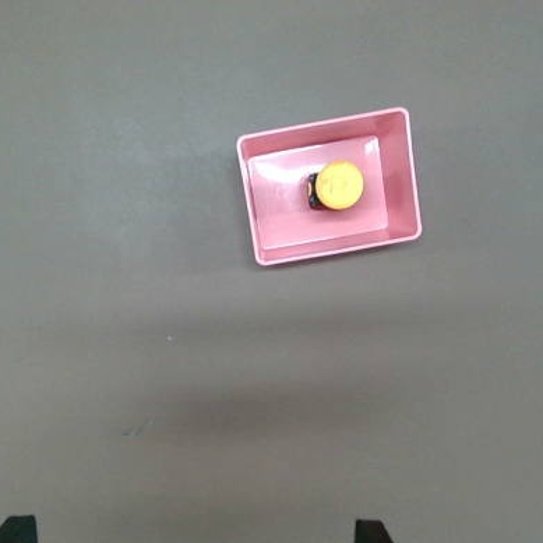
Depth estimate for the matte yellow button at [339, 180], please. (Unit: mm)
approximately 440 mm
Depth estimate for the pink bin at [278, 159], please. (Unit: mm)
approximately 512 mm
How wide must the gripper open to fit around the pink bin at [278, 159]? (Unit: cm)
approximately 15.3 cm
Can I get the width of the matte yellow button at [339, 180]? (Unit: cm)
approximately 3.9 cm
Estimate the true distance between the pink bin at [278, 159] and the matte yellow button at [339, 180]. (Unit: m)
approximately 0.094 m
